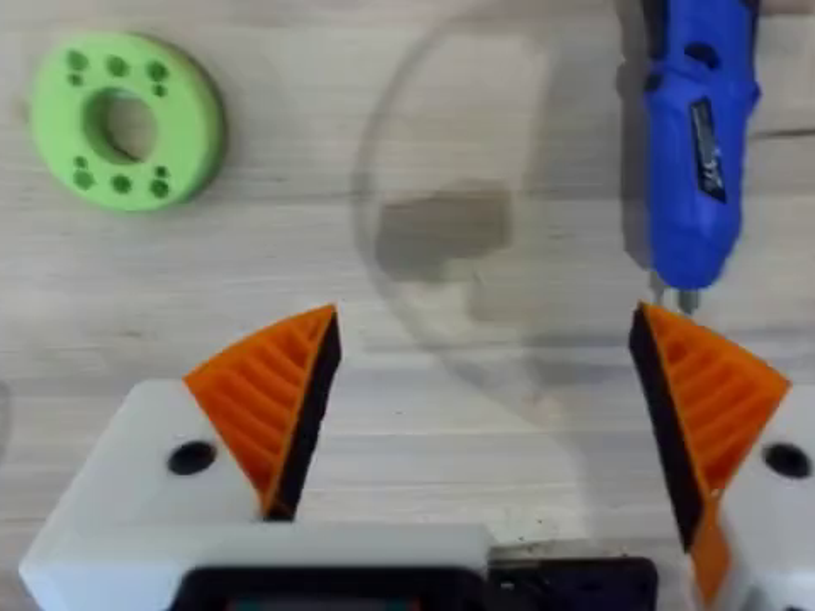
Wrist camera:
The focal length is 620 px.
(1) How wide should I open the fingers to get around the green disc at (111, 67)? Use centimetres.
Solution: Approximately 9.2 cm
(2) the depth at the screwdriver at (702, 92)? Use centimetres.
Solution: Approximately 28.5 cm
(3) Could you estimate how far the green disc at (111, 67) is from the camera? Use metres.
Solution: Approximately 0.301 m
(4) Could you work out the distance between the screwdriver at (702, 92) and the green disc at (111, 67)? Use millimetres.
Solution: Approximately 282 mm
